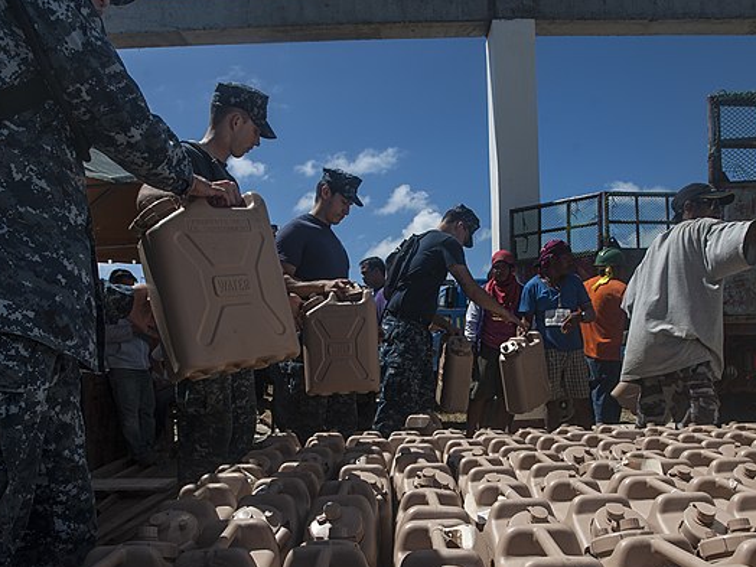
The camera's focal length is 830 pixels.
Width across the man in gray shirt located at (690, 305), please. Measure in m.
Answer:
0.43 meters.
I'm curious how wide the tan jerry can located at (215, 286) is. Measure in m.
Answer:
0.37 meters.
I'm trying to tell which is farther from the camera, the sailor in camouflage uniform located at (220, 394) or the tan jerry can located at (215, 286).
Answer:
The sailor in camouflage uniform.
